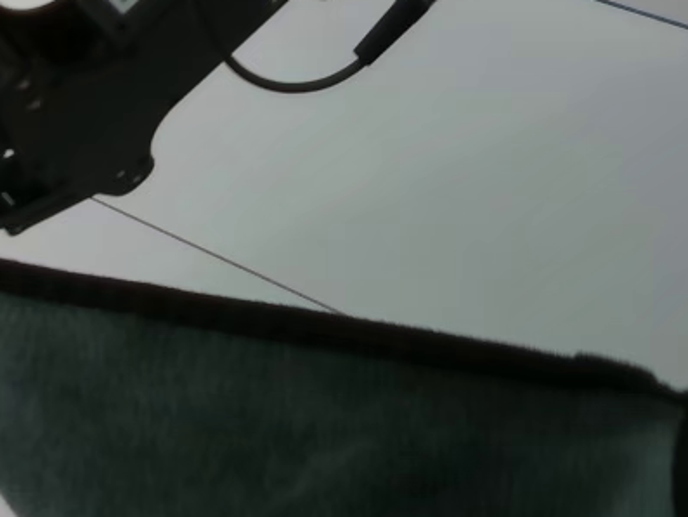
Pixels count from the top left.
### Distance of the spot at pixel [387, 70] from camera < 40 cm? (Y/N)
N

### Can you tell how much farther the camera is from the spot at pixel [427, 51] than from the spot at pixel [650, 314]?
17.8 cm

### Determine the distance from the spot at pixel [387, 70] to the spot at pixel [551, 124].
13.5 cm

